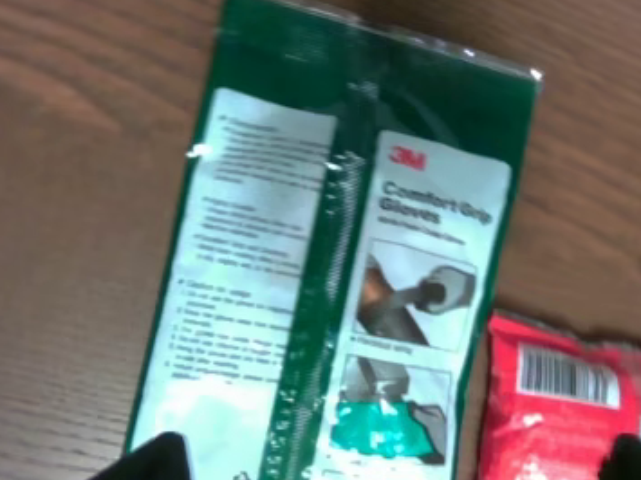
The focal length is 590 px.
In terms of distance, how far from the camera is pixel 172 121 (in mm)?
253

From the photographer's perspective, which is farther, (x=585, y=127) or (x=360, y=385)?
(x=585, y=127)

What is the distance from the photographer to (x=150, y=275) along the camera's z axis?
24.6 cm

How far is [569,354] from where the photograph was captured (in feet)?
0.788

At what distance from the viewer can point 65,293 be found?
24.3 centimetres

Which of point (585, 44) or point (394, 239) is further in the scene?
point (585, 44)

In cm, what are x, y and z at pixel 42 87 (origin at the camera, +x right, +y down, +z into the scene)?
(-11.0, -6.1, 24.9)

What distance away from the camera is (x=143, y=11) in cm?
25.6

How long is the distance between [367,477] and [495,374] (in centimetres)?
6.8

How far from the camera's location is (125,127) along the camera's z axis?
0.251 m

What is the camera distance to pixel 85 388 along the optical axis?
0.788ft

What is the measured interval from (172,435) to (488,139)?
201mm

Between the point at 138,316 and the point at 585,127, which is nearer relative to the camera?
the point at 138,316

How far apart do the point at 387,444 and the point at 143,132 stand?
162 mm

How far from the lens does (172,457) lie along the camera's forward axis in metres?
0.092

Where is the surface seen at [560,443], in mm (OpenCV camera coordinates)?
(97, 82, 224)

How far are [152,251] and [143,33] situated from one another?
0.298 feet

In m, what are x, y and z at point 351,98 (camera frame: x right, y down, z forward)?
(0.013, -0.059, 0.247)

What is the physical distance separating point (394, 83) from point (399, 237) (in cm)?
6.6

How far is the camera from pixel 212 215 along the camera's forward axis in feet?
0.785
